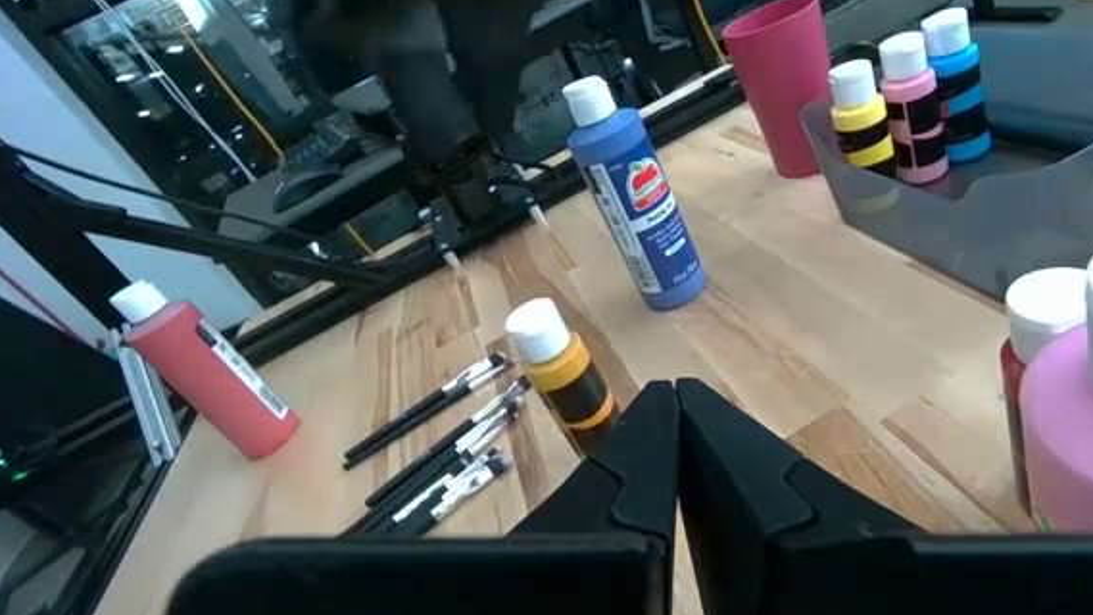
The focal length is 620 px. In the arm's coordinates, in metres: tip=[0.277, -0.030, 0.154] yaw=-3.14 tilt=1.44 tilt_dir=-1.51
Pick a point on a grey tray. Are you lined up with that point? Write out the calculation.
Grey tray: at (995, 191)
Where the gripper would land, going straight down: below the picture
Error right in the picture ≈ 0.136 m
Error up in the picture ≈ 0.193 m
Picture right, in the arm's axes = (cos(yaw), sin(yaw)) = (cos(-3.14), sin(-3.14)) = (-1.000, -0.002)
Picture up, in the arm's axes = (-sin(yaw), cos(yaw)) = (0.002, -1.000)
Move = error right × picture right + error up × picture up = 0.136 × (-1.000, -0.002) + 0.193 × (0.002, -1.000) = (-0.136, -0.193) m
Goal = tip + move = (0.277, -0.030) + (-0.136, -0.193) = (0.141, -0.223) m
Length of the move = √((-0.136)² + (-0.193)²) = 0.236 m
Lined up (within 0.02 m)? 0.236 ≥ 0.02, so no
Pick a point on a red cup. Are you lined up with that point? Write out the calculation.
Red cup: at (784, 64)
Where the gripper would land, going straight down: below the picture
Error right in the picture ≈ 0.099 m
Error up in the picture ≈ 0.415 m
Picture right, in the arm's axes = (cos(yaw), sin(yaw)) = (cos(-3.14), sin(-3.14)) = (-1.000, -0.002)
Picture up, in the arm's axes = (-sin(yaw), cos(yaw)) = (0.002, -1.000)
Move = error right × picture right + error up × picture up = 0.099 × (-1.000, -0.002) + 0.415 × (0.002, -1.000) = (-0.098, -0.415) m
Goal = tip + move = (0.277, -0.030) + (-0.098, -0.415) = (0.179, -0.445) m
Length of the move = √((-0.098)² + (-0.415)²) = 0.426 m
Lined up (within 0.02 m)? 0.426 ≥ 0.02, so no
